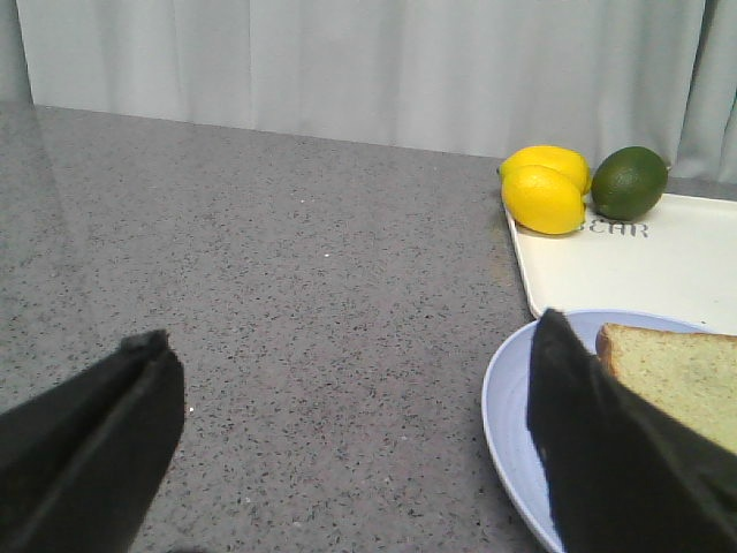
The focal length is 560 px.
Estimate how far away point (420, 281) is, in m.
0.462
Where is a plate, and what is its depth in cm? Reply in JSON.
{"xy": [518, 466], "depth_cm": 29.9}
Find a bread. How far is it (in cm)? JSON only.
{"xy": [684, 373], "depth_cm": 30.2}
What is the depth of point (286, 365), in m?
0.368
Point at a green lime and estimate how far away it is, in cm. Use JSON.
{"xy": [630, 179], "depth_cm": 54.7}
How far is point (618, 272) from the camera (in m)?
0.492
